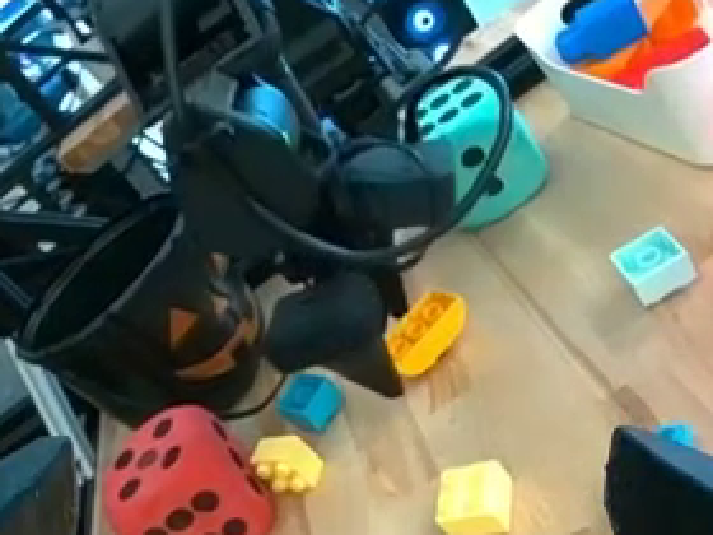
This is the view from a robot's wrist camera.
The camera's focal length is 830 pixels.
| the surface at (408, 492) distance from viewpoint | 47.1 centimetres. |
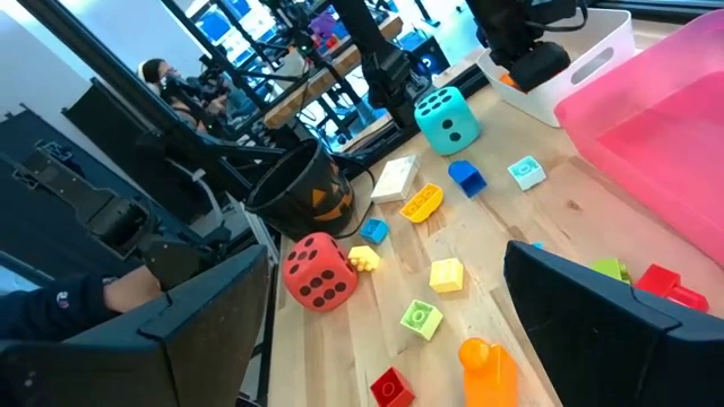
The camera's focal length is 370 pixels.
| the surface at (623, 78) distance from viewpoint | 41.0 centimetres. |
